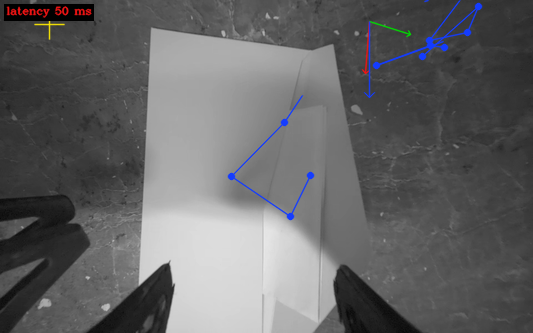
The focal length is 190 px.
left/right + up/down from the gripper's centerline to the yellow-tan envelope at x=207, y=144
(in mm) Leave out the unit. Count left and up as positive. +33, +40
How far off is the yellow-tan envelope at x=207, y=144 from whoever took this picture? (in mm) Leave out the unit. 136
